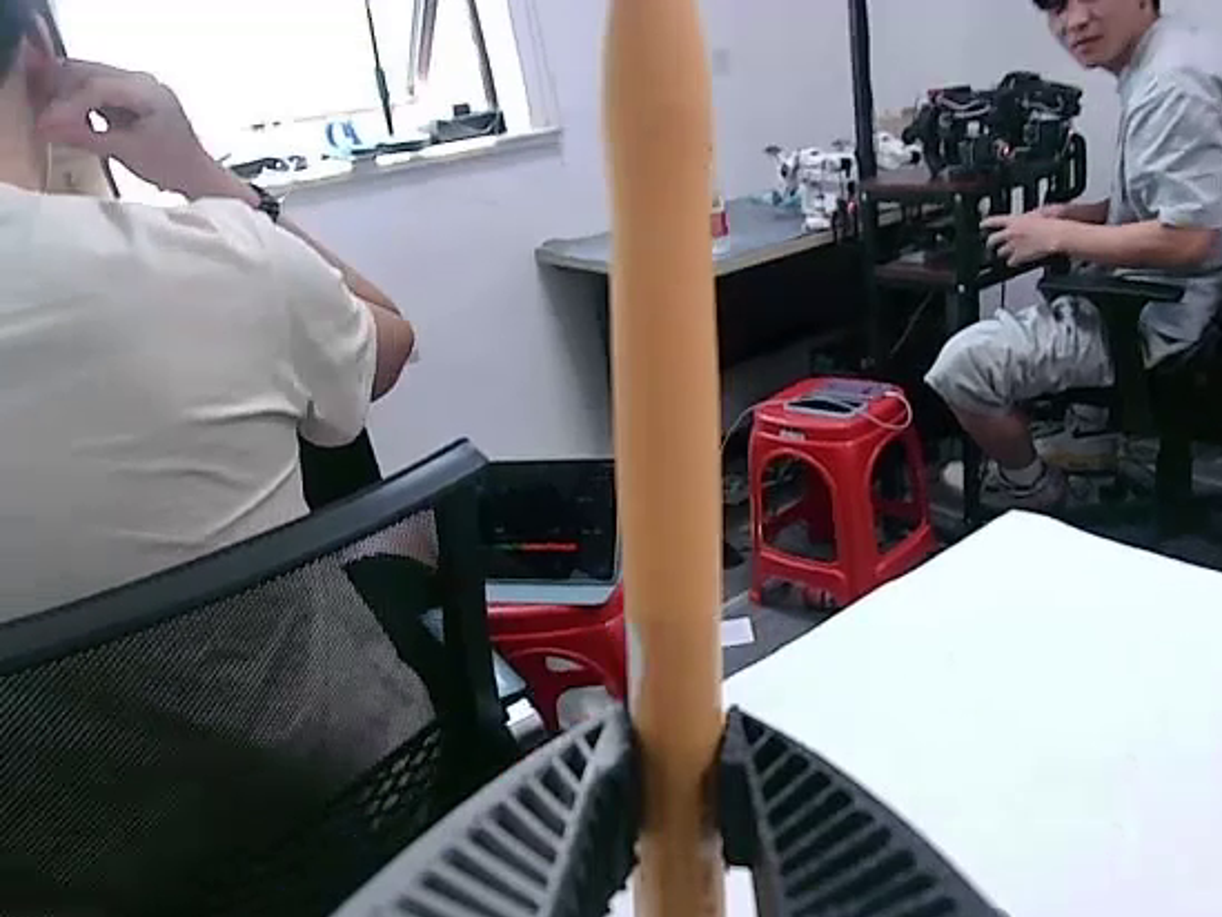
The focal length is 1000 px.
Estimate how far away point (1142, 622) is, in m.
0.699
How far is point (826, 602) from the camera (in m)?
2.395
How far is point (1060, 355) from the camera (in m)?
2.166
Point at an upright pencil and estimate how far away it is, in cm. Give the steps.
Location: (662, 334)
Edges: (620, 535), (721, 532)
Span in pixels = √((721 - 620)² + (535 - 532)²) = 101 px
Physical span ≈ 1.2 cm
Depth = focal length × physical span / span in pixels = 1000 × 1.2 / 101 = 11.9 cm
